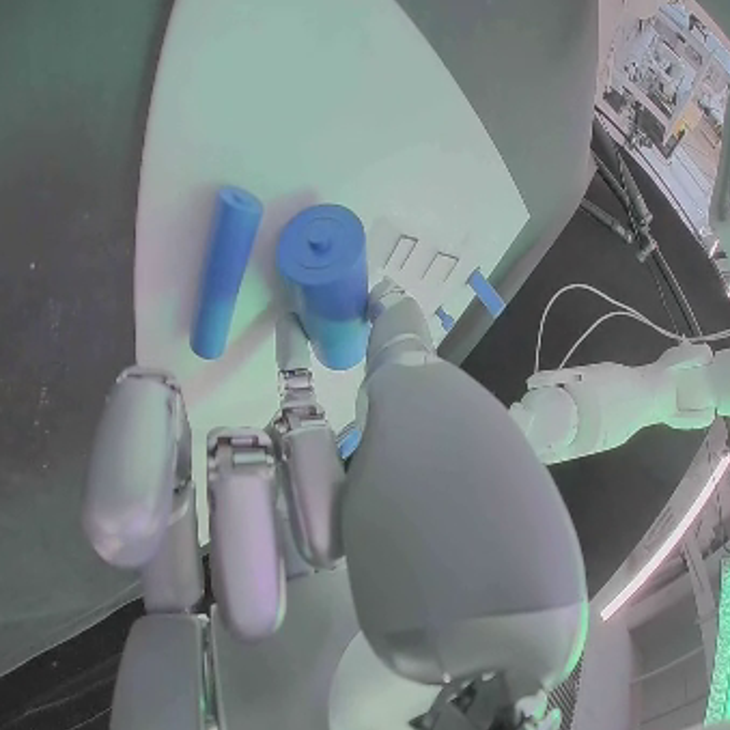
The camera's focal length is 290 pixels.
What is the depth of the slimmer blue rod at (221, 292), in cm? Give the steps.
Physical size ≈ 4.9 cm
Opposite edges: (209, 357), (241, 190)
Size in the image = √((241 - 209)² + (357 - 190)²) = 170 px
Distance = focal length · physical size / size in the image = 290 · 4.9 / 170 = 8.4 cm
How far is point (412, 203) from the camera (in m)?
0.145
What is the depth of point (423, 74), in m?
0.089
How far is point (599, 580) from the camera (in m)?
0.863
